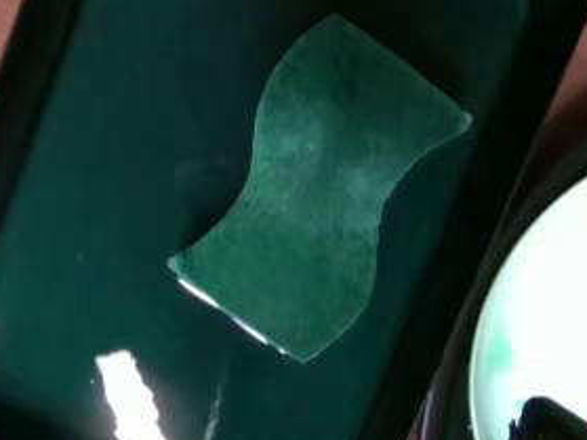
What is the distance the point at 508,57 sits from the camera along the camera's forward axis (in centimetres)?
27.9

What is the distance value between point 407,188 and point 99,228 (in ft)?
0.42

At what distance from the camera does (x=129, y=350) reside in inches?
11.22

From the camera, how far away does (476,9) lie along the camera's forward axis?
0.28 metres

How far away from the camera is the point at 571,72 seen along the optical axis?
0.28 metres

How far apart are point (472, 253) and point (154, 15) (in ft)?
0.51

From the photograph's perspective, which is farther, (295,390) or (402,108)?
(295,390)

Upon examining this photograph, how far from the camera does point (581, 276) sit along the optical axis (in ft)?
0.94

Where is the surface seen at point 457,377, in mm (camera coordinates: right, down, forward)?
(65, 63, 280)

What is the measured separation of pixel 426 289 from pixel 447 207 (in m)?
0.04

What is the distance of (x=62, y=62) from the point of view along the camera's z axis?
0.27 meters

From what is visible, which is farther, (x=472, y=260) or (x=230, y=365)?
(x=230, y=365)

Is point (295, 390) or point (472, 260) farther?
point (295, 390)

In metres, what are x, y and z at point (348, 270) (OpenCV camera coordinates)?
(0.020, 0.019, 0.264)

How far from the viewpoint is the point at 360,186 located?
259 millimetres

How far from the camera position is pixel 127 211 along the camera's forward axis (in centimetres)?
27.9

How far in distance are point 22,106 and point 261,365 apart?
143 mm

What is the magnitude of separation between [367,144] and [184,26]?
0.09 metres

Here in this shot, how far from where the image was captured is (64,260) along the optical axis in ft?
0.92

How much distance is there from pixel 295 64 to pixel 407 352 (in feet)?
0.41

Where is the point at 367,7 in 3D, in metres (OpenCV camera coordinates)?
(0.029, -0.086, 0.275)
